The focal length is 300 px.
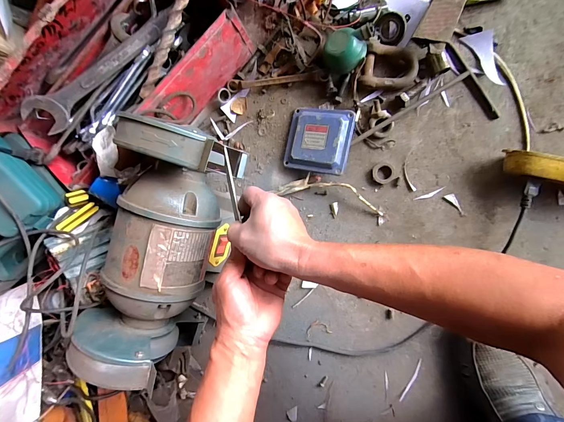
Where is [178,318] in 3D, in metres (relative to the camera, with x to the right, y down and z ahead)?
(-0.166, 0.172, 0.472)

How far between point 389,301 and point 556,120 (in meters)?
0.443

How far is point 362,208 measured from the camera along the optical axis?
51.8cm

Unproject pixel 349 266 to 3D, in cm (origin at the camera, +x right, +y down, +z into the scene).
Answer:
(6.7, 5.6, 29.5)

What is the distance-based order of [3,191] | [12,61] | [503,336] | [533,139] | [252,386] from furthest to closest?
[533,139], [3,191], [12,61], [252,386], [503,336]

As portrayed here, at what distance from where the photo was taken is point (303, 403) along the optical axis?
541 mm

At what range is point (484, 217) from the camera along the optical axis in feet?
1.590

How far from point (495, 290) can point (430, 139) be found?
32.0cm

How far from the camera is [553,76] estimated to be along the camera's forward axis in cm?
47.1

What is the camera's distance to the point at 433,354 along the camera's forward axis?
50.0cm

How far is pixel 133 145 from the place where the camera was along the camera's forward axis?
0.340 m

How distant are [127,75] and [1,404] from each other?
50.7cm

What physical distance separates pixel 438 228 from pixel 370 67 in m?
0.292

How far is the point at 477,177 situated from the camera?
0.486 metres

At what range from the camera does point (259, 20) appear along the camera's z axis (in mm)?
548

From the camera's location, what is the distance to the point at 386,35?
1.652ft

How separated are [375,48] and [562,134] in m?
0.327

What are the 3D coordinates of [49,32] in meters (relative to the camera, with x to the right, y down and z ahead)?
(-0.302, -0.233, 0.384)

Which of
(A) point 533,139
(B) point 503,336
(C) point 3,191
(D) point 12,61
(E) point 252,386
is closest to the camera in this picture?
(B) point 503,336

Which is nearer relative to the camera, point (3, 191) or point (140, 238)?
point (140, 238)

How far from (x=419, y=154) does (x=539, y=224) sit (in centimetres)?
21.6

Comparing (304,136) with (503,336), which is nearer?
(503,336)
